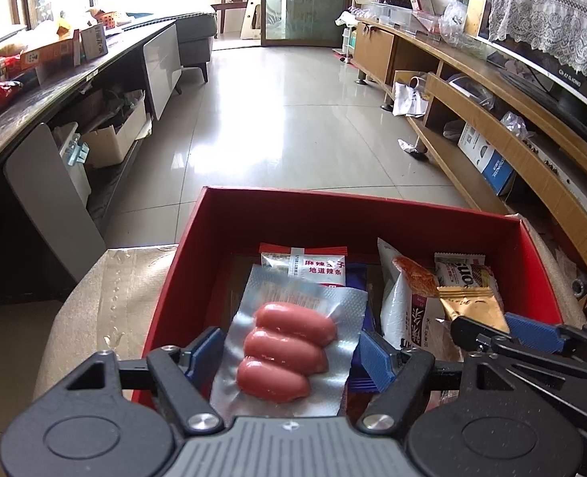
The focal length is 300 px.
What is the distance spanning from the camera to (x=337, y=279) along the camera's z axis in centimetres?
18.8

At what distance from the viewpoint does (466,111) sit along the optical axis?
0.58m

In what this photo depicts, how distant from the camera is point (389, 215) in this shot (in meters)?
0.23

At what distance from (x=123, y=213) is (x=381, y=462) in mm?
791

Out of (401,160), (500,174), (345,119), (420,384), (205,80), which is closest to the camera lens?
(420,384)

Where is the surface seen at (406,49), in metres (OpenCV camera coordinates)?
(0.444, -0.763, 0.957)

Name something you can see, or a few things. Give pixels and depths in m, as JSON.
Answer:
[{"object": "sausage pack", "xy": [290, 342], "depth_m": 0.134}]

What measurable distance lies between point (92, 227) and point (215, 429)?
48.1 cm

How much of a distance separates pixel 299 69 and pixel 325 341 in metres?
1.78

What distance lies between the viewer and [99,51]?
48.4 centimetres

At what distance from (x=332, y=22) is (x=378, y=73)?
1490 millimetres

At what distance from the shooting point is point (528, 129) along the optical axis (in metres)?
0.45

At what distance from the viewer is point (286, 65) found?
1.63 meters

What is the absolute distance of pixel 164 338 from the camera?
15.0cm

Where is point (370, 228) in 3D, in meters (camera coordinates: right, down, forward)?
(0.061, -0.008, 0.233)

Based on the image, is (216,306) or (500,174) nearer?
(216,306)

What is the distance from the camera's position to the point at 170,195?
735mm

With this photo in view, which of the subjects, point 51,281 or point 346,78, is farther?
point 346,78
